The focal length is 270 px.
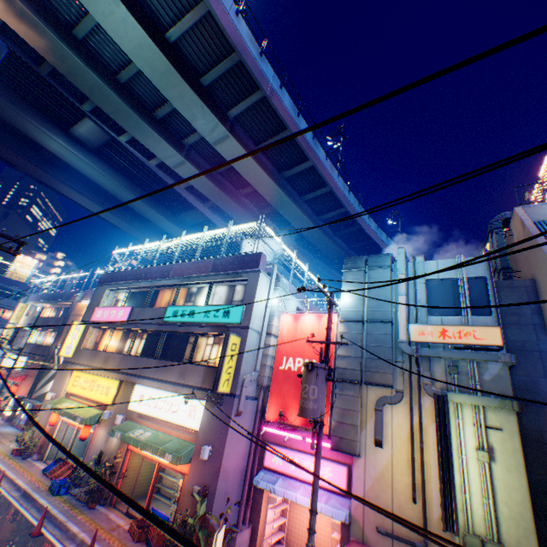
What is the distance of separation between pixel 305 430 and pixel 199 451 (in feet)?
22.1

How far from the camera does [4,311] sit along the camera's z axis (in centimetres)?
4316

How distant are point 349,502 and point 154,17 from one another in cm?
2575

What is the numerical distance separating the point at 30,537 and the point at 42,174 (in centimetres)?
3436

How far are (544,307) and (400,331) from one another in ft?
19.0

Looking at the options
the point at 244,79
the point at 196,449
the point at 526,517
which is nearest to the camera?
the point at 526,517

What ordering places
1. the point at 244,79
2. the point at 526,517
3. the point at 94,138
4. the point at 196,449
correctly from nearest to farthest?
1. the point at 526,517
2. the point at 196,449
3. the point at 244,79
4. the point at 94,138

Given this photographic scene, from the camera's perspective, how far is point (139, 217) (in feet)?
129

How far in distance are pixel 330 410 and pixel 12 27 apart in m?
27.2

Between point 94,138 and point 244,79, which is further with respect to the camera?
point 94,138

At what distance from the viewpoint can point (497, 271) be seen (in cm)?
1520

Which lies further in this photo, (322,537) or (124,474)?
(124,474)

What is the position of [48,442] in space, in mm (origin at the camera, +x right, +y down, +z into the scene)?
(-14294, 10714, 17359)

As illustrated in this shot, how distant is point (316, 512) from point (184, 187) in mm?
29029

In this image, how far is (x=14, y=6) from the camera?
49.5 ft

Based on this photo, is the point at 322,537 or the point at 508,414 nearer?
the point at 508,414

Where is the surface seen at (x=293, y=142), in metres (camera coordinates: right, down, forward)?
(1.63, -10.66, 22.22)

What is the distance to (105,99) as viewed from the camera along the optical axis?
767 inches

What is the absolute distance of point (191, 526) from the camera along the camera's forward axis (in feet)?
31.9

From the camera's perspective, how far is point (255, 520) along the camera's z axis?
11.6 meters

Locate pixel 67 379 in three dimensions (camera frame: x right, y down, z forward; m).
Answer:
(-14.19, 7.31, 18.80)

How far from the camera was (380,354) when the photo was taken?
1089 cm

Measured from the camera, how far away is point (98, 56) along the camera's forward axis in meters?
18.3
